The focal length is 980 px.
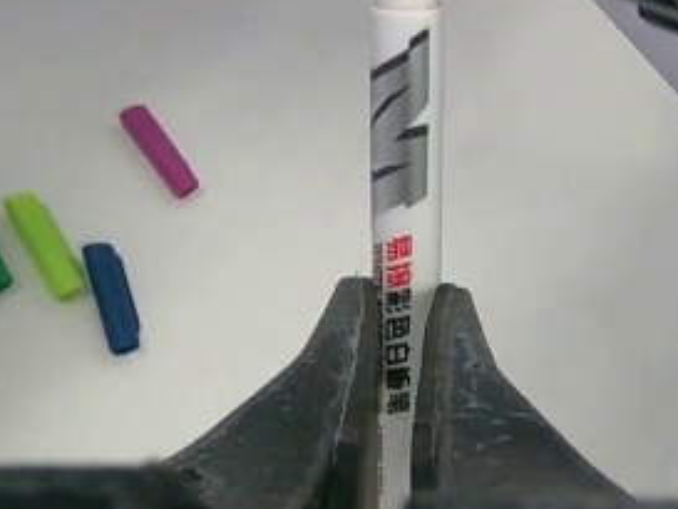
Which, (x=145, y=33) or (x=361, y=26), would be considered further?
(x=361, y=26)

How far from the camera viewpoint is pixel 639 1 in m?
0.163

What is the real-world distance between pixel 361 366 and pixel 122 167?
307 millimetres

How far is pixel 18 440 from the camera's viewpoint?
13.21 inches

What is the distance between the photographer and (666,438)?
0.475 metres

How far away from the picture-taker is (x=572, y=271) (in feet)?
1.629

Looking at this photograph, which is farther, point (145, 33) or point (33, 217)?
point (145, 33)

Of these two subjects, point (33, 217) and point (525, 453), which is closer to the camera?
point (525, 453)

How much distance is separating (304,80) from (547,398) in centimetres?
18.9

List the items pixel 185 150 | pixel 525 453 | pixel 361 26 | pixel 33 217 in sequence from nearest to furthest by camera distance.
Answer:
pixel 525 453, pixel 33 217, pixel 185 150, pixel 361 26

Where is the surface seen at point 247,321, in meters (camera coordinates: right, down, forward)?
(-0.035, 0.026, 0.395)

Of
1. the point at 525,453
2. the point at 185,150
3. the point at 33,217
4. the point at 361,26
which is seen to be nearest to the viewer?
the point at 525,453

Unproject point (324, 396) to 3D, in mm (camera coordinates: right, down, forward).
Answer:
(-1, 14, 101)

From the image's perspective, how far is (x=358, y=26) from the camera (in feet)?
1.650

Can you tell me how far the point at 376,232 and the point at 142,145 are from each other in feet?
0.910

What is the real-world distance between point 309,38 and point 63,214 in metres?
0.163

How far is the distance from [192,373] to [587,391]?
19.6 cm

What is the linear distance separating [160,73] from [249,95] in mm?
42

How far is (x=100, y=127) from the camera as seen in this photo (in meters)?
0.404

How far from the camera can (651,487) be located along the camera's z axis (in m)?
0.455

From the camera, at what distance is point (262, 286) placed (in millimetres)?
405

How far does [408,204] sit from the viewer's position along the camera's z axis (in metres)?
0.139

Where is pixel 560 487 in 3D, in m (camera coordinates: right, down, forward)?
(0.017, 0.018, 0.076)
